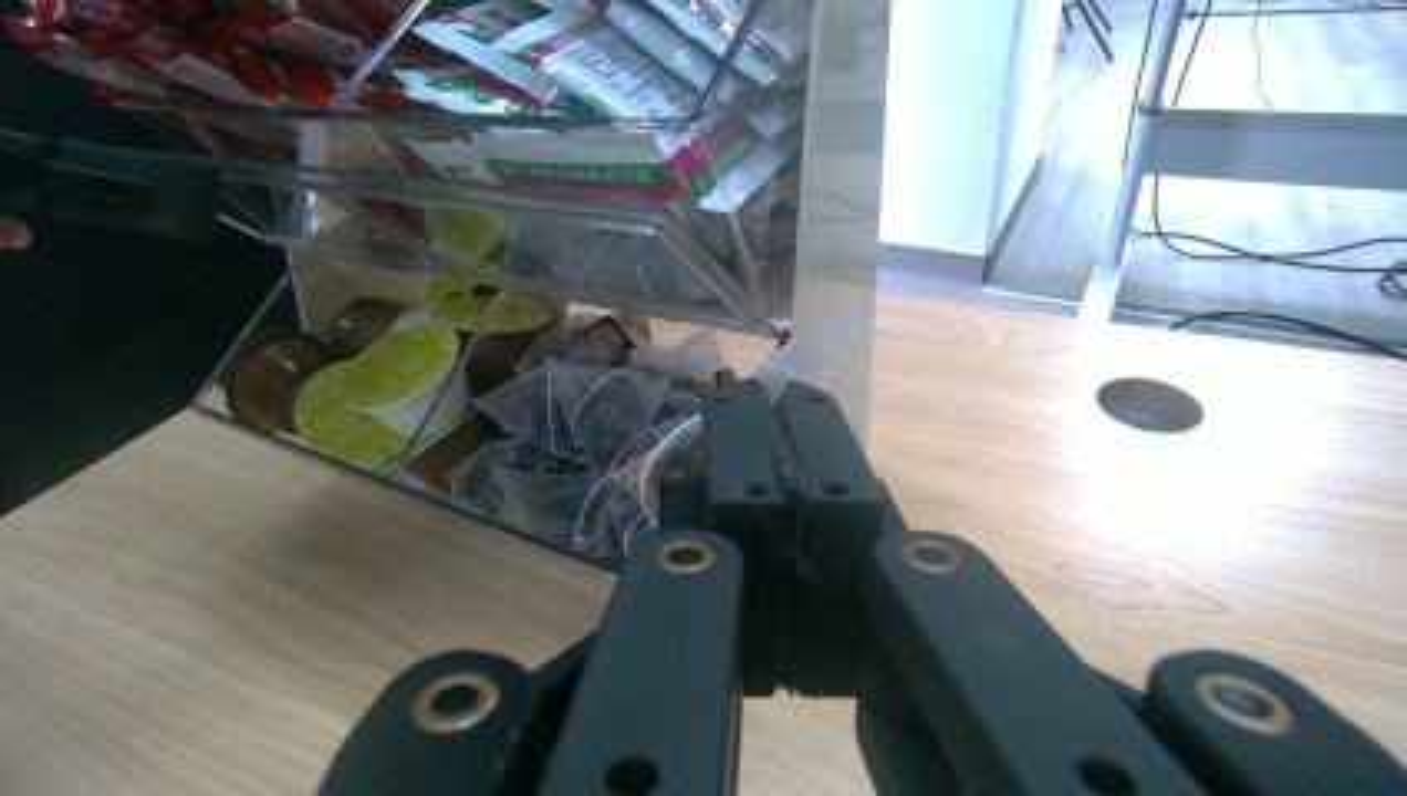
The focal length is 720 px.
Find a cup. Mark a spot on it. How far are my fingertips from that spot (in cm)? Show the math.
Where the fingertips would meet: pixel (759, 439), depth ≈ 11.2 cm
Cup: pixel (287, 356), depth ≈ 33.6 cm
Ahead = object depth - fingertip depth = 33.6 - 11.2 = 22.4 cm
Right of the fingertips ≈ -20.3 cm
Down from the fingertips ≈ -2.6 cm
Straight-line distance = sqrt(ahead^2 + right^2 + down^2) = sqrt(22.4^2 + (-20.3)^2 + (-2.6)^2) = 30.3 cm
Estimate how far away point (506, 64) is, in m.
0.224
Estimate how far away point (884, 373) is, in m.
0.431
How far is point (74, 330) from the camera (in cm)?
93.5
